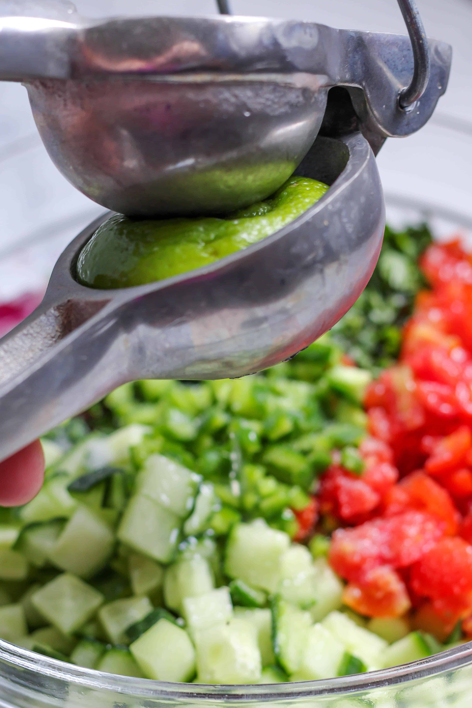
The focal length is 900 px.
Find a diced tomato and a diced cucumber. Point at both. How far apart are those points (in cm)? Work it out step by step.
Diced tomato: at (383, 543), depth ≈ 19.5 cm
Diced cucumber: at (256, 554), depth ≈ 18.7 cm
Offset across the image ≈ 2.8 cm
Depth offset = 19.5 - 18.7 = 0.8 cm
Straight-line distance = sqrt(offset across the image^2 + depth offset^2) = sqrt(2.8^2 + 0.8^2) = 2.9 cm
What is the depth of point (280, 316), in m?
0.133
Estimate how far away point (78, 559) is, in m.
0.189
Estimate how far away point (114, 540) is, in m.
0.192
